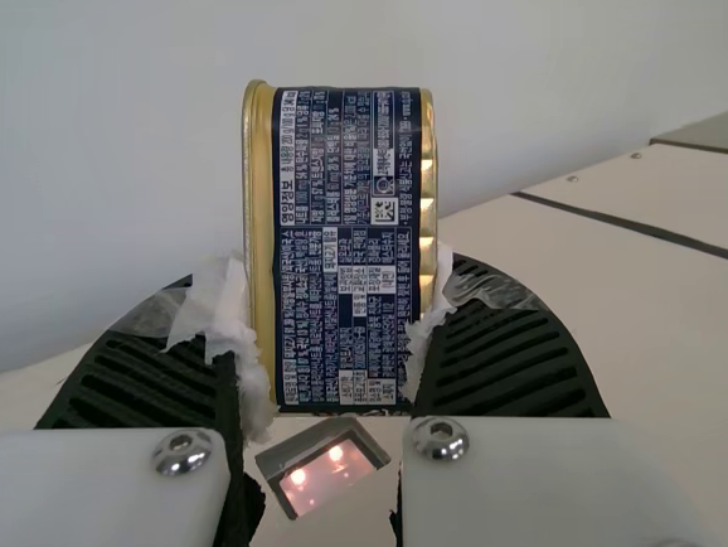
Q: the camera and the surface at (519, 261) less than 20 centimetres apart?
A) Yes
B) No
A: B
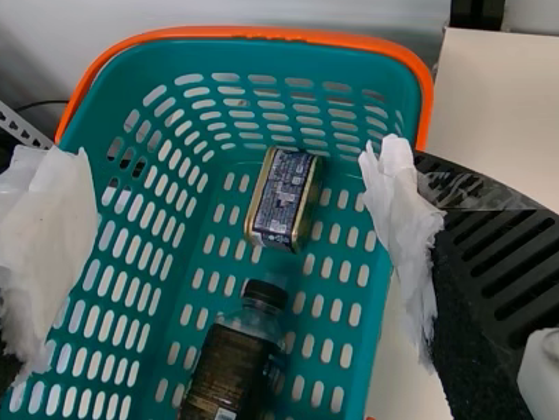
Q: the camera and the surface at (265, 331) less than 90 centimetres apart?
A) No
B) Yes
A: B
